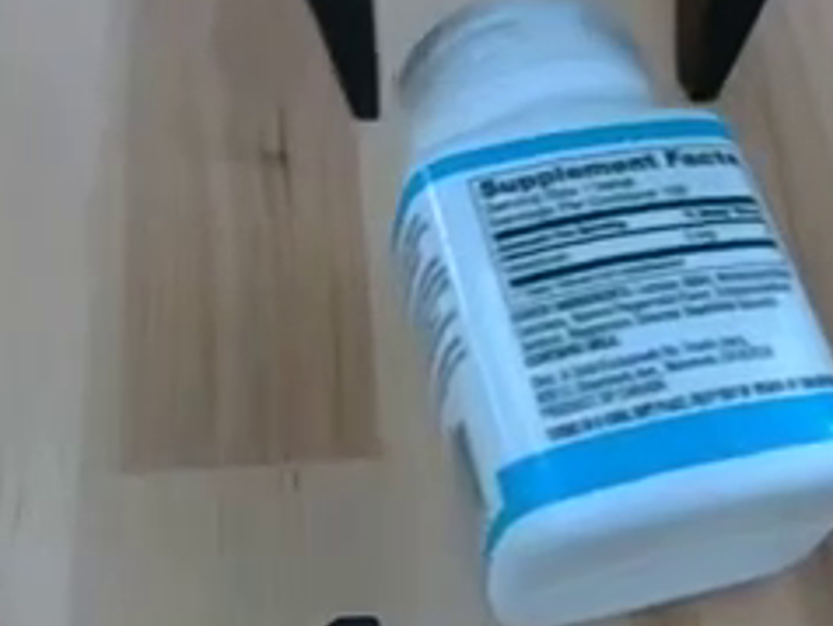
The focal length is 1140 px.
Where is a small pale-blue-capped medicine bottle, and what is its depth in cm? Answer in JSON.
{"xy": [642, 389], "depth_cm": 13.5}
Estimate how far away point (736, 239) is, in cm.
14.7
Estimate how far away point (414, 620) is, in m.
0.158
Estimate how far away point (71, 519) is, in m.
0.159
